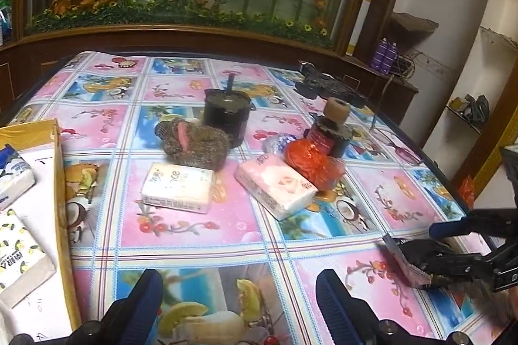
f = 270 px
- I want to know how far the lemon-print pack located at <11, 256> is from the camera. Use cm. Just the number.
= 14.4
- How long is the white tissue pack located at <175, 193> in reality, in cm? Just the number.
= 6.7
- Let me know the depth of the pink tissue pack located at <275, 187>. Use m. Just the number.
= 0.270
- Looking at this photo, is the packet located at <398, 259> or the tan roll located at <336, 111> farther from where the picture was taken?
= tan roll
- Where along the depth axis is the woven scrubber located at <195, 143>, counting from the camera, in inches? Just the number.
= 10.9
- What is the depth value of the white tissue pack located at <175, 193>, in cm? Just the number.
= 24.6
